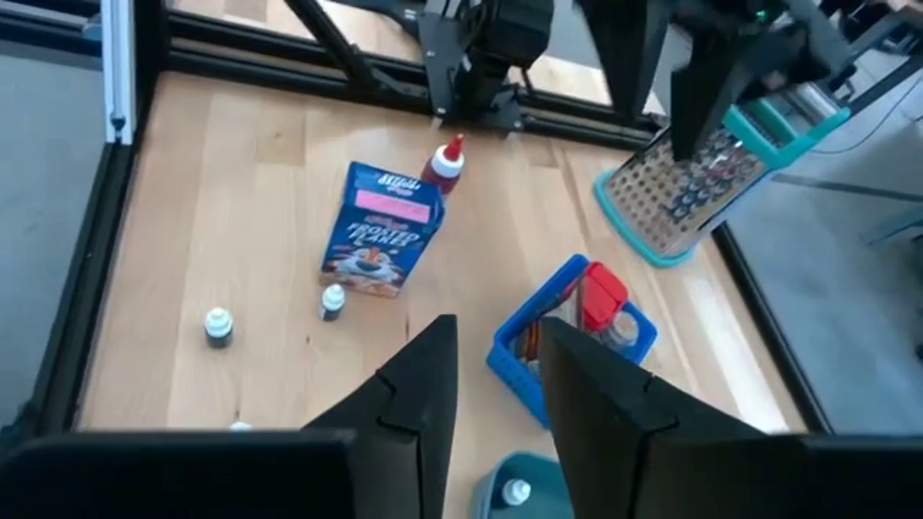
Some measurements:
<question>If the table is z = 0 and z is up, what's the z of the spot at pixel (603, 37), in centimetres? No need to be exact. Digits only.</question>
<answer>29</answer>
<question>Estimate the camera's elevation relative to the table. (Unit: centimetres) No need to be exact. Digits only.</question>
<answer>39</answer>
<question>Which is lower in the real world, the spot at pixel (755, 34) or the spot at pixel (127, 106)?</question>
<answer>spot at pixel (127, 106)</answer>
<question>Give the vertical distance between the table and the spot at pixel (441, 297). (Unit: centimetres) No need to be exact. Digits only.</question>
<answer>0</answer>
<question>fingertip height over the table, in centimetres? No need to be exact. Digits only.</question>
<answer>30</answer>
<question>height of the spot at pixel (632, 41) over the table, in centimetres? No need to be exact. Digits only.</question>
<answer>30</answer>
